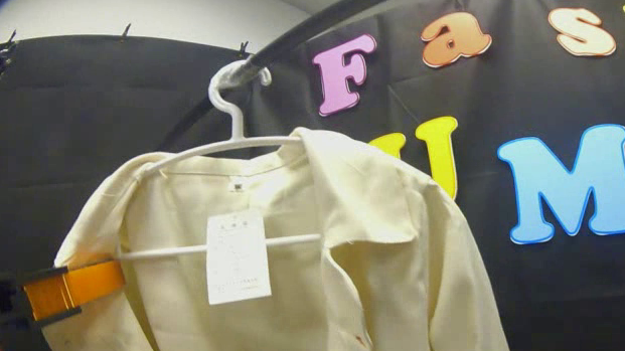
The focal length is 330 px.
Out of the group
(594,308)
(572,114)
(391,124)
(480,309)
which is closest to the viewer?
(480,309)

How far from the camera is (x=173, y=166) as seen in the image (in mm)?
294

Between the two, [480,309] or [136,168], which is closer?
[480,309]

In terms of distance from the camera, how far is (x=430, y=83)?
79.6 centimetres

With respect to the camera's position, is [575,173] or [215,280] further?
[575,173]

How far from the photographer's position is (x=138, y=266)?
25.7 centimetres

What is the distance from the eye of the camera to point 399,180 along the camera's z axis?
0.818 ft

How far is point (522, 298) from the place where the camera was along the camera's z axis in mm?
537

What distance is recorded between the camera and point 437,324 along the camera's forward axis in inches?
8.96

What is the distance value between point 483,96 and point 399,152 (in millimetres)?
275

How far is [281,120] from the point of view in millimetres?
1144

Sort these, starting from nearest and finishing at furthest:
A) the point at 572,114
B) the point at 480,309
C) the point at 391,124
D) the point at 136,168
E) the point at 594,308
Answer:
the point at 480,309
the point at 136,168
the point at 594,308
the point at 572,114
the point at 391,124

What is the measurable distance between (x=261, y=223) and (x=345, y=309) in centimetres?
11.8

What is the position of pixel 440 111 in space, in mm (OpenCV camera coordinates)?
(311, -197, 762)

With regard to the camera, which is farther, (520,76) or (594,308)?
(520,76)

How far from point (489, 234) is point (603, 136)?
0.380 meters

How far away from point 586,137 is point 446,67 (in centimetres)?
41.3

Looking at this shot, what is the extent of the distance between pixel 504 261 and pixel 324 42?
1.000 meters

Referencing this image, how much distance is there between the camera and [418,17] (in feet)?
2.849

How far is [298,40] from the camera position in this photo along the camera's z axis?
23.4cm

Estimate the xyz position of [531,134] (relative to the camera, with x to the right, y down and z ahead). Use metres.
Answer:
(0.477, -0.130, 0.601)

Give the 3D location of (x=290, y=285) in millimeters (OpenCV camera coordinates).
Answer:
(-22, 104, 260)

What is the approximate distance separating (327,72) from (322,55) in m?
0.099
